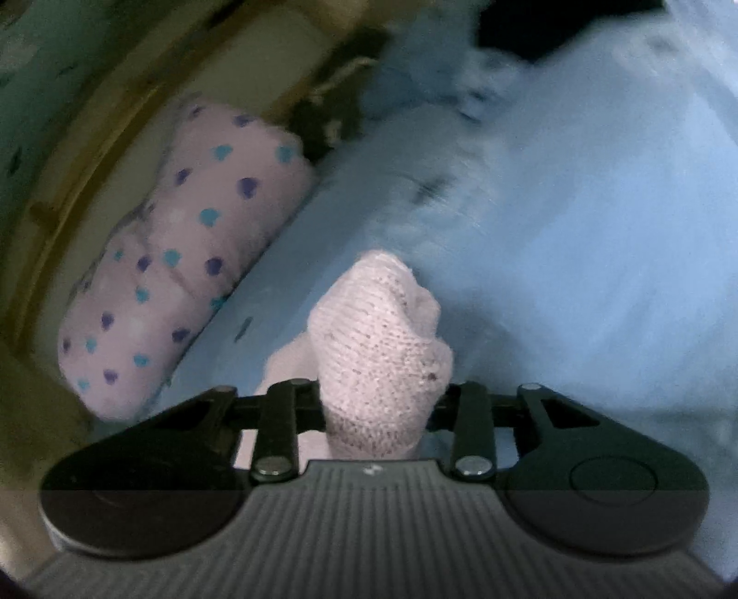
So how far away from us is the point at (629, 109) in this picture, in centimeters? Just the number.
18.1
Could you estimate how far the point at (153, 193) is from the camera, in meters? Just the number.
0.679
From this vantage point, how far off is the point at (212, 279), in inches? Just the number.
26.5
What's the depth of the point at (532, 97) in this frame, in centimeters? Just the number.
29.6
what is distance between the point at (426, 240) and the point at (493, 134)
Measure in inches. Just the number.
5.6
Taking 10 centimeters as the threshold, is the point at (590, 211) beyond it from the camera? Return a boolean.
True
